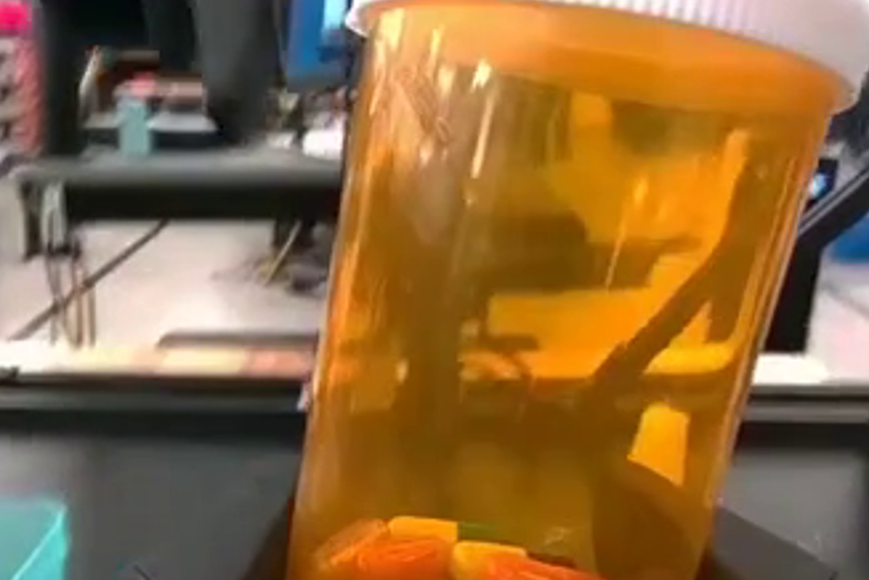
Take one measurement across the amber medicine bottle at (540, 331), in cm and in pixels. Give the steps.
True size ≈ 3.7 cm
Edge pixels: (331, 281), (749, 381)
Size in the image = √((749 − 331)² + (381 − 281)²) = 430 px
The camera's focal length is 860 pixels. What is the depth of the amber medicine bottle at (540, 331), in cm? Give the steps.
Depth = focal length × true size ÷ size in the image = 860 × 3.7 ÷ 430 = 7.4 cm
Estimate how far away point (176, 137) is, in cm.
99.0
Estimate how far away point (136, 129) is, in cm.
97.4
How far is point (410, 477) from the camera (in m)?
0.073
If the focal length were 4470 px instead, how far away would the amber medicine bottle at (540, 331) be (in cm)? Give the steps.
Depth = focal length × true size ÷ size in the image = 4470 × 3.7 ÷ 430 = 38.5 cm
